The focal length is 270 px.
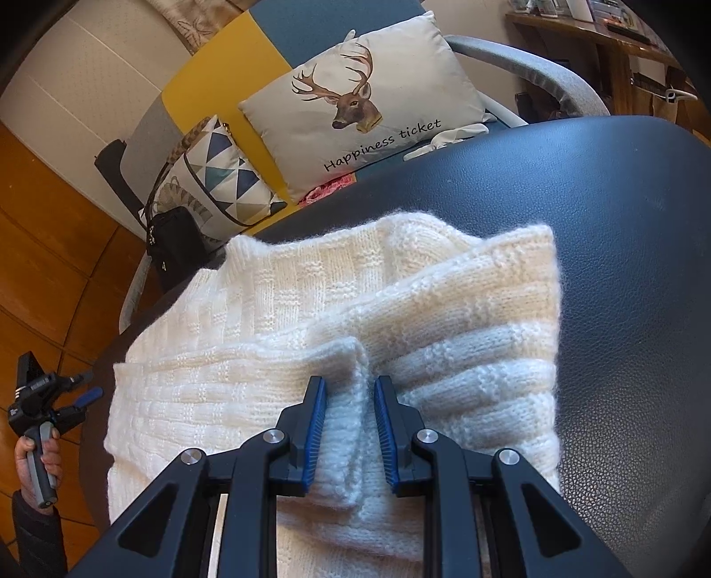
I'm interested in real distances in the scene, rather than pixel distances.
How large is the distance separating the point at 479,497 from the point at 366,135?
0.60 meters

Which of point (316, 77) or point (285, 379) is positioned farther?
point (316, 77)

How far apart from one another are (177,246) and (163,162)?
1.126 feet

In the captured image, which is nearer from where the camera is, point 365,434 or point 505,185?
point 365,434

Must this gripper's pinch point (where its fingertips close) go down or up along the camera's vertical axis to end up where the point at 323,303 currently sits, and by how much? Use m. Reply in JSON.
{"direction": "up", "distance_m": 0.042}

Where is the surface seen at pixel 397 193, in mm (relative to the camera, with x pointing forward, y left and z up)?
(195, -37, 91)

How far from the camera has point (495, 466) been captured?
60 mm

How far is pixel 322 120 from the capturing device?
466 mm

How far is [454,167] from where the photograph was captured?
178mm

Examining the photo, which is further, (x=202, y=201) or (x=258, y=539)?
(x=202, y=201)

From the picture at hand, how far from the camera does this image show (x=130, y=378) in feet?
0.81

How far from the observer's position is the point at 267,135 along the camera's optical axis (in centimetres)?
52.4

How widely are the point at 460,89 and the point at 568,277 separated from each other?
53.8 cm

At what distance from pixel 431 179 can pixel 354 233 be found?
0.262ft

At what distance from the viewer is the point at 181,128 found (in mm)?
559

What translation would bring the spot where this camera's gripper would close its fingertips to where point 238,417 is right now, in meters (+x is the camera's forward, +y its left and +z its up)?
(0.004, 0.062, -0.021)

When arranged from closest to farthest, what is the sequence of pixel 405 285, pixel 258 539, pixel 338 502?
pixel 258 539 < pixel 338 502 < pixel 405 285

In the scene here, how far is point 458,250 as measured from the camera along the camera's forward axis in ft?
0.41

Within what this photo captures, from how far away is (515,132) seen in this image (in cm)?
16.3

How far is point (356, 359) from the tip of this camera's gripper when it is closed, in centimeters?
2.2

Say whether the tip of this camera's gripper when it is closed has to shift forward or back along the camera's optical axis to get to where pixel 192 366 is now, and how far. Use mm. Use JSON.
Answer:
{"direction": "forward", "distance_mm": 46}

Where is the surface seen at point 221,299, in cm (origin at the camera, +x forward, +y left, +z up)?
(22.3, 11.2, 1.1)

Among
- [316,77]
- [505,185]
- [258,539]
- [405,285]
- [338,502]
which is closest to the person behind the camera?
[258,539]

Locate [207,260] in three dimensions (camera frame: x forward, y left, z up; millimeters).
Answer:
(709, 411, 148)

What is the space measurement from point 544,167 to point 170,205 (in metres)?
0.86

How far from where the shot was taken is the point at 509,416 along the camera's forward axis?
0.07 m

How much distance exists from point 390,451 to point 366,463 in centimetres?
3.3
